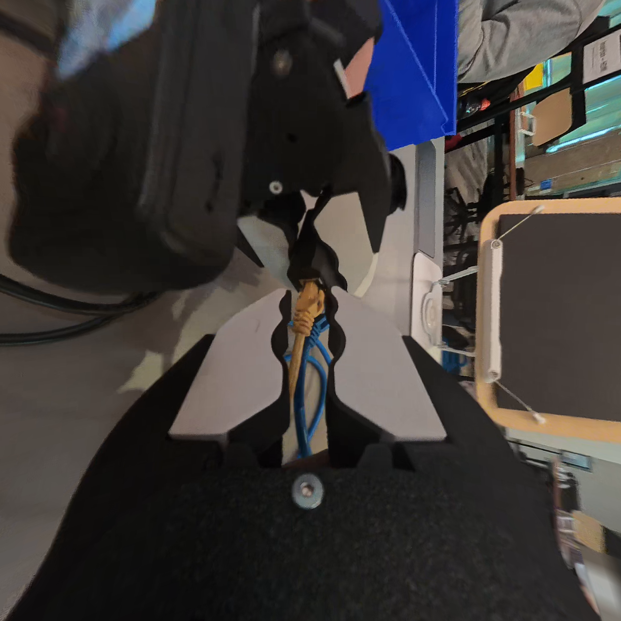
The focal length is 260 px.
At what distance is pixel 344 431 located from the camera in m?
0.071

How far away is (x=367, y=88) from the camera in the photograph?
28.0cm

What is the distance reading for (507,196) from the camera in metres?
2.081

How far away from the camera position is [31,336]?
0.130 meters

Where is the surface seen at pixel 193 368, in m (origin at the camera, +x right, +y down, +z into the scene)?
(-0.036, 0.018, 0.080)

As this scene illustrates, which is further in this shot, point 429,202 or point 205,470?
point 429,202

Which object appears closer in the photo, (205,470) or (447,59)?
(205,470)

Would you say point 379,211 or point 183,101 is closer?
point 183,101

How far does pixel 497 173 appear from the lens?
205.4cm

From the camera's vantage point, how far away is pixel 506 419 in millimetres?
377

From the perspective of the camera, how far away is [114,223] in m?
0.039

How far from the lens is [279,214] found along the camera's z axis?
5.68 inches

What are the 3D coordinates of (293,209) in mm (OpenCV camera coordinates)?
(-10, -59, 152)

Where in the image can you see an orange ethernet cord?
(307, 304)

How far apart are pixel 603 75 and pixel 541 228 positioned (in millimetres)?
687

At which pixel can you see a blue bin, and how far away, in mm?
(416, 67), 249 mm

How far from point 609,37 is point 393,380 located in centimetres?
127.2

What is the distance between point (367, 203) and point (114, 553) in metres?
0.133

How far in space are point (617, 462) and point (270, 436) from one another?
742.0cm
